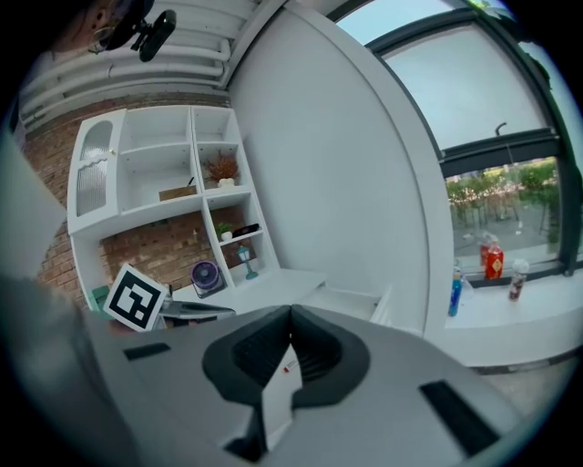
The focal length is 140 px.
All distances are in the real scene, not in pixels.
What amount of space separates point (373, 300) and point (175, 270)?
104.4 centimetres

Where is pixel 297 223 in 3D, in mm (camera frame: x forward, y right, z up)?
(796, 28, 72)

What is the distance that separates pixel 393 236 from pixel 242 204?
0.871 meters

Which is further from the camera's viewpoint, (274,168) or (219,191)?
(274,168)

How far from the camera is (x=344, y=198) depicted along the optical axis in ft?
1.862

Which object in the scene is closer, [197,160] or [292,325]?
[292,325]

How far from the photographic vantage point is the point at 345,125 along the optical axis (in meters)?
0.461

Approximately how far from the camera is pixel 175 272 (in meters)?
0.694

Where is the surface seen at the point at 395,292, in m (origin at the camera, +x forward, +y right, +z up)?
(0.499, 0.457, -0.249)

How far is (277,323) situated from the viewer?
0.084 metres

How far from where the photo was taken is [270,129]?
737 millimetres

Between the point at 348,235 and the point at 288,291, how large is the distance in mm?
360

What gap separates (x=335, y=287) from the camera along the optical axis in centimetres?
72.3

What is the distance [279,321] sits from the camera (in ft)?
0.283

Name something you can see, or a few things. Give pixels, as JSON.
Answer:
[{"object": "red marker", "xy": [289, 368]}]

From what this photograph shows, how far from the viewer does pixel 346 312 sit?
447mm

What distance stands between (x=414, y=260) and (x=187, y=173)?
1307 millimetres

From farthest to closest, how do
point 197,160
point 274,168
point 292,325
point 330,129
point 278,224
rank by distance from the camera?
point 278,224 → point 274,168 → point 197,160 → point 330,129 → point 292,325
